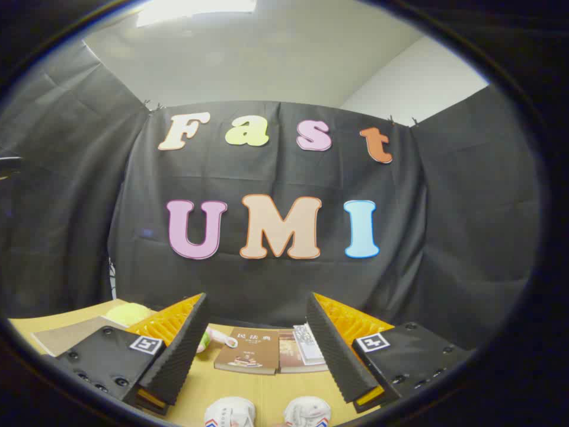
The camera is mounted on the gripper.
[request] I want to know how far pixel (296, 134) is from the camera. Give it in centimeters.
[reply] 112 cm
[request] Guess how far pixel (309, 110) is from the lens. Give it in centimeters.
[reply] 121 cm
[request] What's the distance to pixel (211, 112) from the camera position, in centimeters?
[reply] 115 cm
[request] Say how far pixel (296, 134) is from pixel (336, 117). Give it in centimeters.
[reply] 40 cm
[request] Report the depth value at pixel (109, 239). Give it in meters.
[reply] 0.78 m
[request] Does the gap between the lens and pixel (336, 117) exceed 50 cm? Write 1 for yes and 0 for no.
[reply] 1
